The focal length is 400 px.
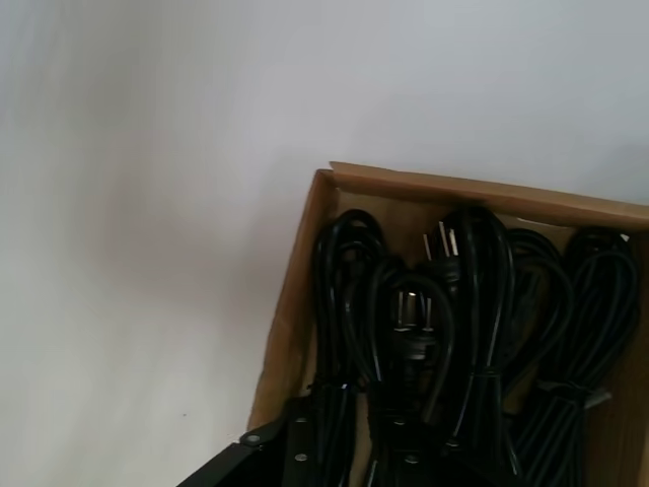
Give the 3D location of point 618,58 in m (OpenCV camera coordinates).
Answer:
(0.184, -0.119, 0.249)

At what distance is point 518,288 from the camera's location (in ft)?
0.750

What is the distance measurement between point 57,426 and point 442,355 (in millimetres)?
282

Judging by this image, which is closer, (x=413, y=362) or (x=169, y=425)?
(x=413, y=362)

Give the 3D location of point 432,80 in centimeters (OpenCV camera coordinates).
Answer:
(7.0, -11.0, 26.3)

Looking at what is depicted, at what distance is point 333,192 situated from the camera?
0.836ft

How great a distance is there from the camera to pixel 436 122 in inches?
10.34

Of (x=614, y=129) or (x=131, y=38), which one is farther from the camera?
(x=131, y=38)

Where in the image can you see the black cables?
(456,335)

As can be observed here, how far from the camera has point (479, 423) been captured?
212 mm

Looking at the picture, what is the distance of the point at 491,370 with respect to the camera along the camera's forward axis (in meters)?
0.214

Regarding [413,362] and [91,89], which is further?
[91,89]

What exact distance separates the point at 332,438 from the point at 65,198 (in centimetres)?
25.2

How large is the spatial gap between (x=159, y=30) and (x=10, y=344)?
0.842 ft

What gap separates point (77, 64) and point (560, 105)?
33.9 centimetres

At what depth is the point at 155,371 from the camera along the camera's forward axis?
0.283 meters

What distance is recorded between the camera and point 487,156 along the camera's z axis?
258mm

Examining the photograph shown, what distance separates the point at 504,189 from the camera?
0.208 meters
